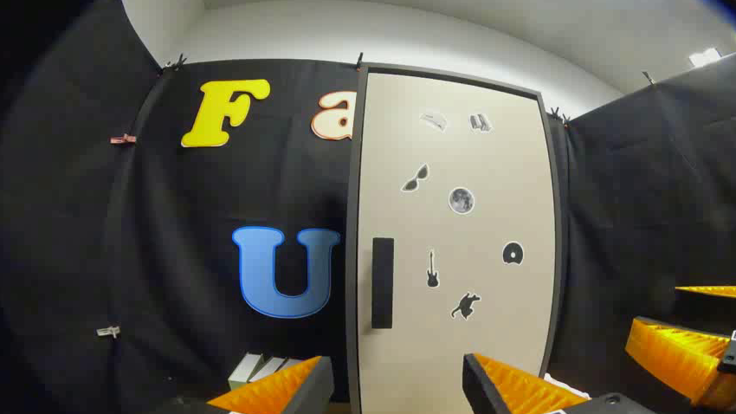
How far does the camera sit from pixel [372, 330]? 41.7 centimeters.
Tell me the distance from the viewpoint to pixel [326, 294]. 87.1 centimeters.
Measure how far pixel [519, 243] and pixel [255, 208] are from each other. 79.8 centimeters.
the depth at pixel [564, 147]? 111.6 centimeters.
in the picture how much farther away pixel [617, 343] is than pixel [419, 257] 16.8 centimeters.
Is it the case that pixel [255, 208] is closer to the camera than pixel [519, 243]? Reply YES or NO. NO.
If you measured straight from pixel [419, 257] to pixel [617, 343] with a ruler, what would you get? 101.6 centimeters.
